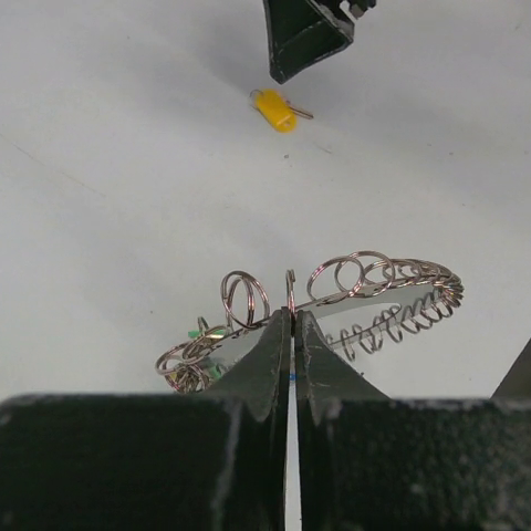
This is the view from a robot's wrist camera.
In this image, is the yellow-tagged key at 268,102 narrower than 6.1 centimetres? yes
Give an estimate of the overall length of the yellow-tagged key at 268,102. 5.0 centimetres
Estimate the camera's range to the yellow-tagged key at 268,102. 39.7 centimetres
